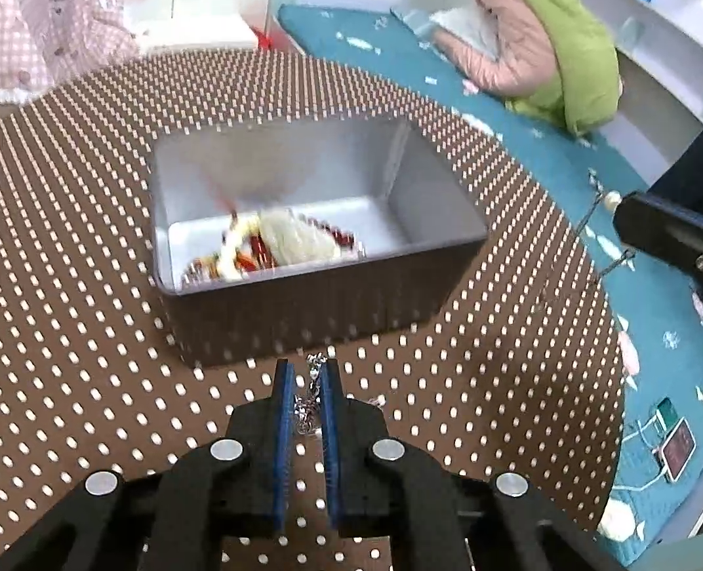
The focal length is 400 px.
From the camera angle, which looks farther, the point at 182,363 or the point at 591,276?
the point at 591,276

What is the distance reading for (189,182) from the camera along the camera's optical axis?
200 millimetres

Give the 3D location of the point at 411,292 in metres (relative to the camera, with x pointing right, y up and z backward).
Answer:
(0.028, -0.003, -0.190)

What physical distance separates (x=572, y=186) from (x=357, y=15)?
107.5 cm

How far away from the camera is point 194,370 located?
182 mm

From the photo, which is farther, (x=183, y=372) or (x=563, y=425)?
(x=563, y=425)

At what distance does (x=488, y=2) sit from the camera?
3.721 ft

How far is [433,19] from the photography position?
128.4 centimetres

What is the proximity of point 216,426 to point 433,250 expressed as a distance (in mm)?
124

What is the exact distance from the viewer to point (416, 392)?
0.208 m

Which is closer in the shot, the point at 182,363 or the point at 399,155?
the point at 182,363

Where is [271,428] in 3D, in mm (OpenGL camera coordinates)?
(-18, -34, -89)

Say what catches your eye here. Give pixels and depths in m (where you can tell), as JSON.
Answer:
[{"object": "round brown dotted table", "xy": [42, 341], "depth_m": 0.162}, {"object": "grey metal box", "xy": [436, 268], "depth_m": 0.178}, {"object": "thin silver chain", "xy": [305, 412]}]

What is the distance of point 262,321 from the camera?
16.5 cm

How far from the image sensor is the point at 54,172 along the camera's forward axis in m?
0.226

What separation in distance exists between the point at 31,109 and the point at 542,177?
110.6 cm

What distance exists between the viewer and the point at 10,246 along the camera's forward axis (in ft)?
0.602

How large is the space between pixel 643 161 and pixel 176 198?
174.2 cm
